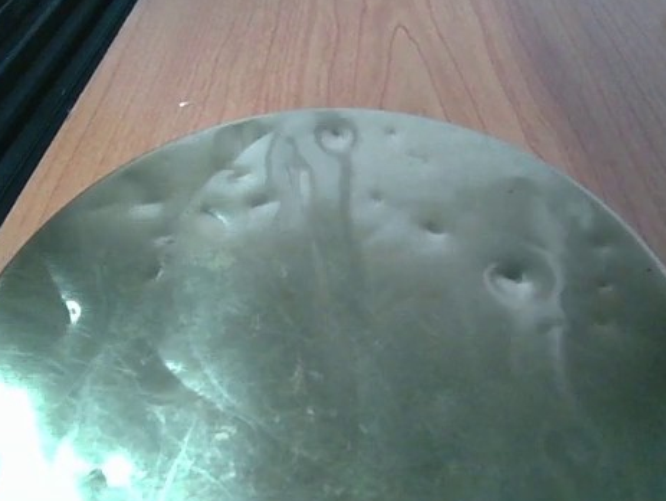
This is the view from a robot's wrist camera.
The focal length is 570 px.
Operator: From this vantage point, how far off is the surface at (440,108), in mm? Number only.
Robot: 205
Operator: From this vantage point, how far off is the surface at (317,324), in mm? Number only.
Robot: 62
Operator: From this vantage point, how far off is the surface at (435,343), in mm? Number only.
Robot: 61
